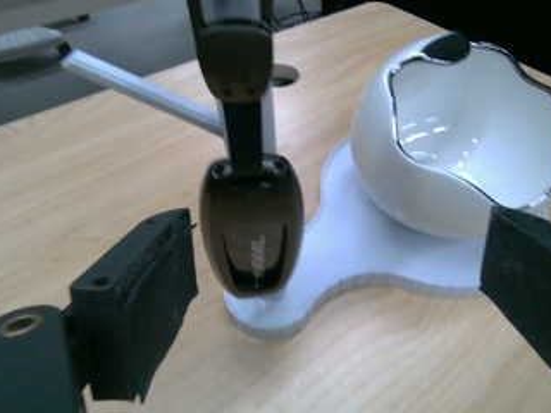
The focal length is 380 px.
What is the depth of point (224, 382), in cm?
20.8
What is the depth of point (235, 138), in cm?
12.4
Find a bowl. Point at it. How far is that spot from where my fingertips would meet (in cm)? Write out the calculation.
Where the fingertips would meet: at (331, 231), depth ≈ 11.4 cm
Bowl: at (460, 135), depth ≈ 28.7 cm
Ahead = object depth - fingertip depth = 28.7 - 11.4 = 17.3 cm
Right of the fingertips ≈ 11.4 cm
Down from the fingertips ≈ -6.3 cm
Distance = √(ahead² + right² + down²) = √(17.3² + 11.4² + (-6.3)²) = 21.7 cm
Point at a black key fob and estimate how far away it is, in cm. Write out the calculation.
Location: (252, 212)
Edge pixels: (201, 232), (302, 220)
Span in pixels = √((302 - 201)² + (232 - 220)²) = 102 px
Real span ≈ 4.2 cm
Distance from the camera = focal length × real span / span in pixels = 380 × 4.2 / 102 = 15.6 cm
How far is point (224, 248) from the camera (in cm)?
15.6
